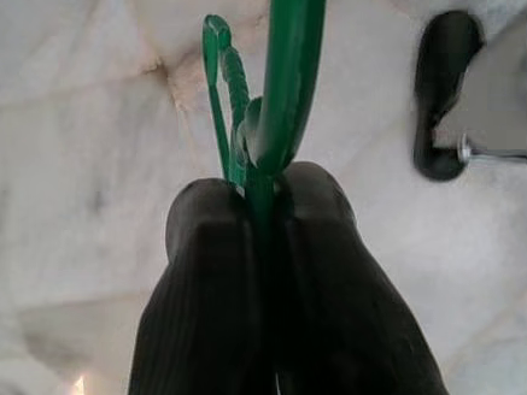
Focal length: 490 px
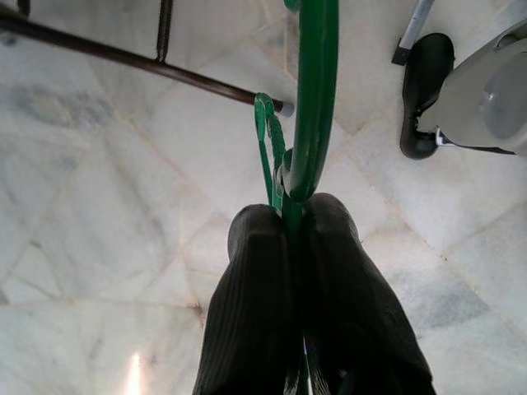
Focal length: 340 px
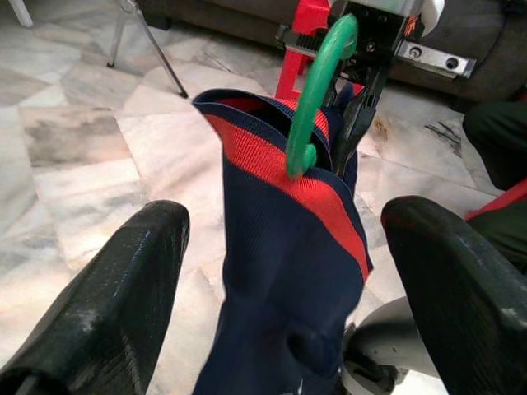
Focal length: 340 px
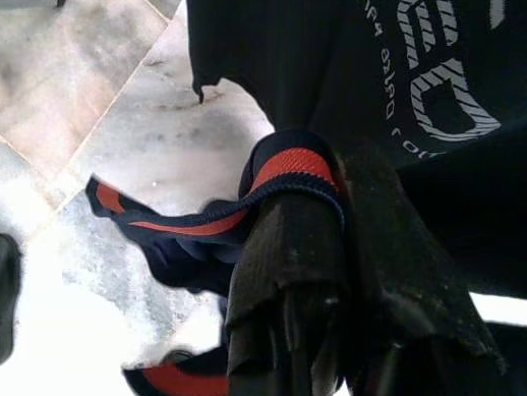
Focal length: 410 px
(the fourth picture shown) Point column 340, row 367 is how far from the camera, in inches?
The camera sees point column 340, row 367 at a depth of 2.6 inches.
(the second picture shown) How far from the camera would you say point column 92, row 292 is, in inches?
The distance from the camera to point column 92, row 292 is 33.5 inches.
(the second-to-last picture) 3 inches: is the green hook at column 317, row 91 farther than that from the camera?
Yes.
